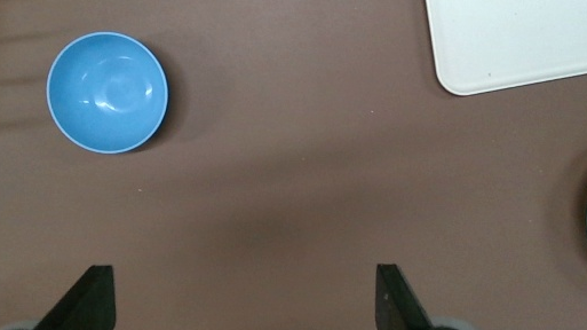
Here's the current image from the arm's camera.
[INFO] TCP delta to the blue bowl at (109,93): 18.7 centimeters left; 4.5 centimeters up; 36.5 centimeters forward
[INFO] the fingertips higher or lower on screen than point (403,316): higher
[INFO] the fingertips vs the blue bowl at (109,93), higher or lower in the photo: lower
